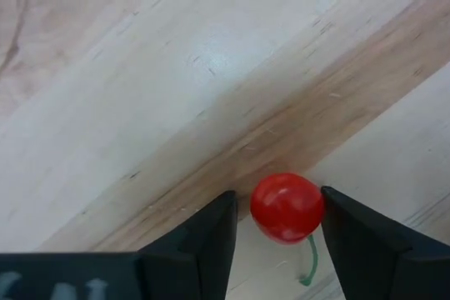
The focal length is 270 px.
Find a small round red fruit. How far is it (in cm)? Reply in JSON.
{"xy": [287, 207], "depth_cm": 8.9}
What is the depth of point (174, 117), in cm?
10.0
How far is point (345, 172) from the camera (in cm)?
10.6
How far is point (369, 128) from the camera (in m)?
0.104
